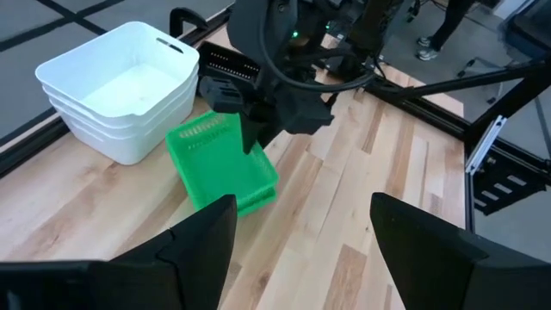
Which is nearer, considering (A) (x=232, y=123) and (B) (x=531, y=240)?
(A) (x=232, y=123)

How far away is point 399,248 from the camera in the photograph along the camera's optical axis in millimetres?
85

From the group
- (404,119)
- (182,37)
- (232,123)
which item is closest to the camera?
(232,123)

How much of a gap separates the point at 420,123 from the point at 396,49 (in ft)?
7.787

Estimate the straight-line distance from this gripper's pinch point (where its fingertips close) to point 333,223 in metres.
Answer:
0.404

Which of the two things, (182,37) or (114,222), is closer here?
(114,222)

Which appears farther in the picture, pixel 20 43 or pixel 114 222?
pixel 20 43

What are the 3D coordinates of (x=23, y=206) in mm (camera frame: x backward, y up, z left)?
(-375, -66, 346)

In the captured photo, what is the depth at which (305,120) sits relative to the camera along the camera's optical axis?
0.990 feet

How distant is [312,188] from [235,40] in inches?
12.53

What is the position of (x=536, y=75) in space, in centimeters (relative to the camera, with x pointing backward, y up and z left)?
(-59.0, 17.6, -55.2)

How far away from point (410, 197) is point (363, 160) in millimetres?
121

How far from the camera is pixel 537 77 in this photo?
1.946 ft

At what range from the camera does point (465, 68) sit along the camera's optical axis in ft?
9.245

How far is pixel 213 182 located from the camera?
0.457 metres

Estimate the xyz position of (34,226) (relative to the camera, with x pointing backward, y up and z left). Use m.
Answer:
(-0.365, -0.090, 0.323)

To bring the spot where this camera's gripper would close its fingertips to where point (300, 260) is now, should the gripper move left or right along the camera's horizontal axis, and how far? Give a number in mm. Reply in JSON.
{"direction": "right", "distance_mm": 26}

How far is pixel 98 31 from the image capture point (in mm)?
1874

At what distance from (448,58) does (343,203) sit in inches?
125.01

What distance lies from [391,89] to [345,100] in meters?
0.146

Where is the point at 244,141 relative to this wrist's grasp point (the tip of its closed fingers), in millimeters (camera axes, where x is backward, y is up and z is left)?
(-285, 42, 58)

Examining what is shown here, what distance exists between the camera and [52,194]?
0.394 metres

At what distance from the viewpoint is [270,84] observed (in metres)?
0.318

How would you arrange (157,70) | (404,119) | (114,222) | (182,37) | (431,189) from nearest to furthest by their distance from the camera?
1. (114,222)
2. (157,70)
3. (431,189)
4. (182,37)
5. (404,119)

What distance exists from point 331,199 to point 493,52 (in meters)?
4.016

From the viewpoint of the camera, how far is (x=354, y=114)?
686 millimetres

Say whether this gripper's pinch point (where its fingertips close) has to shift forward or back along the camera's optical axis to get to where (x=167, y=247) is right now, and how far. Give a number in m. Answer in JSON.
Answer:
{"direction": "back", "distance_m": 0.045}
